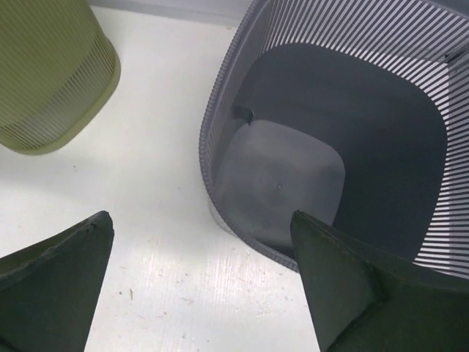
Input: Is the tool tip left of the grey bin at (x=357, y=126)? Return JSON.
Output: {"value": true}
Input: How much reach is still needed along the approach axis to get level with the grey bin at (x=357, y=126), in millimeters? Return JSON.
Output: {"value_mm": 247}
